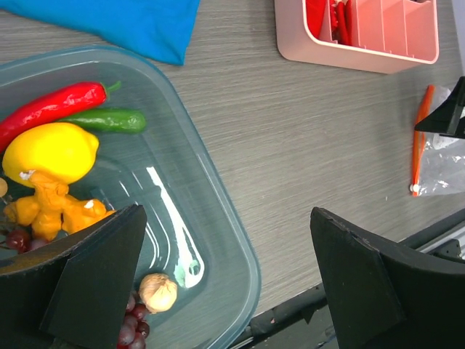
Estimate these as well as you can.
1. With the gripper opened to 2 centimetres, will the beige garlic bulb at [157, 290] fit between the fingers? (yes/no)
No
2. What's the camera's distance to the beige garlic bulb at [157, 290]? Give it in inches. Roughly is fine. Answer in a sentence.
The depth of the beige garlic bulb at [157, 290] is 13 inches.
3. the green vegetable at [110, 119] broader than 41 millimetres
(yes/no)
No
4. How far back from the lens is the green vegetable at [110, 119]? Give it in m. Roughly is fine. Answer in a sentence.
Looking through the camera, the green vegetable at [110, 119] is about 0.33 metres away.
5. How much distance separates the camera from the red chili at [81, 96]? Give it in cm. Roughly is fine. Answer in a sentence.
The red chili at [81, 96] sits 30 centimetres from the camera.
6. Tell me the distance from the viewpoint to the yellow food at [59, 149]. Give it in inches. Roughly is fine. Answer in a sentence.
The distance between the lens and the yellow food at [59, 149] is 11 inches.
